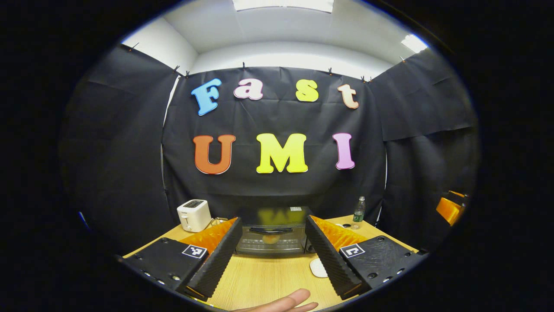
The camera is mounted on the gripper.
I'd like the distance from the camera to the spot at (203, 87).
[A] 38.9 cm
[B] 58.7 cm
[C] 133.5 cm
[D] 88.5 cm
[D]
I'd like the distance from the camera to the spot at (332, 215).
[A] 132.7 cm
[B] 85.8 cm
[B]
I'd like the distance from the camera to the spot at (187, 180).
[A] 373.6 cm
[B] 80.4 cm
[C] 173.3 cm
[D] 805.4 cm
[B]
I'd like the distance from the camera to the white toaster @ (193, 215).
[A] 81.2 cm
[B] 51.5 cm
[B]
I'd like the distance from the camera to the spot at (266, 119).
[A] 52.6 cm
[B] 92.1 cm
[B]
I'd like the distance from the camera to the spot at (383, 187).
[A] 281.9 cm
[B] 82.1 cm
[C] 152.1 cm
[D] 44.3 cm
[B]
